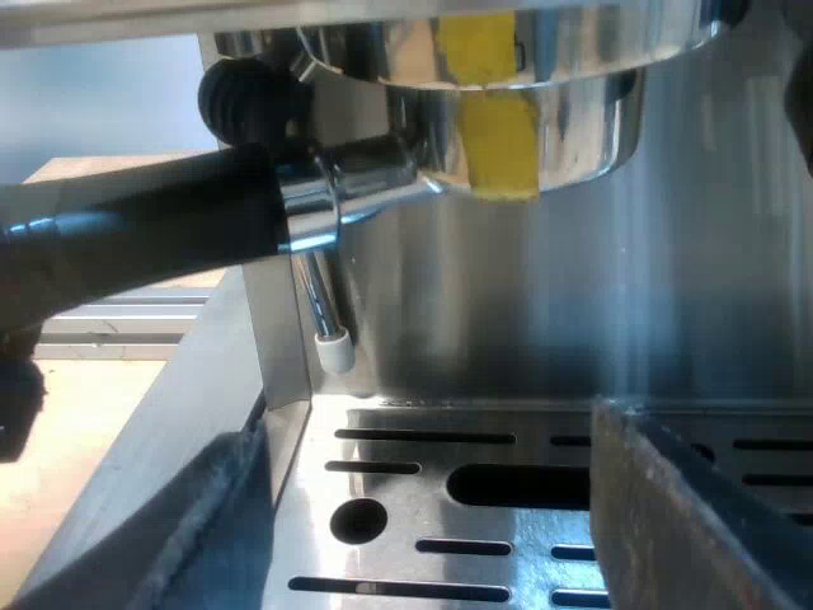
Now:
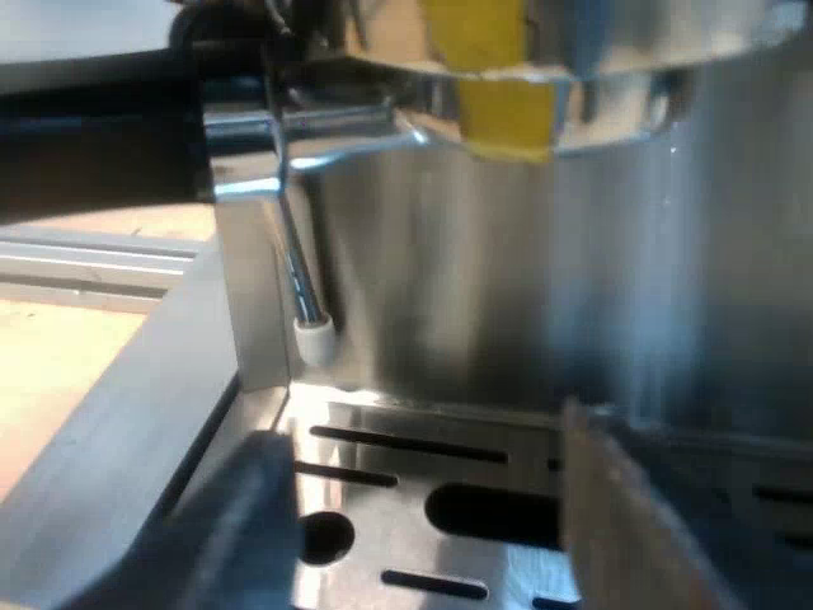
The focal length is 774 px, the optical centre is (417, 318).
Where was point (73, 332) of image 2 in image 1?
[94, 382]
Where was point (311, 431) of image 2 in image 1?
[336, 434]
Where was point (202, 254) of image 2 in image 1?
[212, 299]
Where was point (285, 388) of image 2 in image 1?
[307, 401]
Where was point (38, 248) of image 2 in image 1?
hidden
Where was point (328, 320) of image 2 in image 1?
[346, 335]
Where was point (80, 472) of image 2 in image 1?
[131, 491]
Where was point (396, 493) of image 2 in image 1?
[420, 478]
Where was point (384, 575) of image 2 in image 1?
[418, 544]
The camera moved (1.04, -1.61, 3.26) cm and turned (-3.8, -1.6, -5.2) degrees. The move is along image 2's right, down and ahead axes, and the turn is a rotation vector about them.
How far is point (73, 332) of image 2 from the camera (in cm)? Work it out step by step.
Match in image 1: (94, 382)
Lens distortion: small
Corrected for the turn = (94, 382) rotated by (3.8, 1.6, 5.2) degrees = (118, 302)
Disparity in x = 118 − 73 = 45 px
Pixels from centre = 118 − 417 = -299 px
Depth = (focal length × move right − pixels from centre × move ahead) ÷ disparity = (774 × 1.04 − (-299) × 3.26) ÷ 45 = (804.96 − (-974.74)) ÷ 45 = 1779.7 ÷ 45 = 39.5 cm
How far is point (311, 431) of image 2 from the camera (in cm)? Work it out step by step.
Match in image 1: (336, 434)
Lens distortion: small
Corrected for the turn = (336, 434) rotated by (3.8, 1.6, 5.2) degrees = (351, 375)
Disparity in y = 375 − 431 = -56 px
Pixels from centre = 375 − 318 = 57 px
Depth = (focal length × move down − pixels from centre × move ahead) ÷ disparity = (774 × (-1.61) − 57 × 3.26) ÷ (-56) = (-1246.14 − 185.82) ÷ (-56) = -1431.96 ÷ (-56) = 25.6 cm
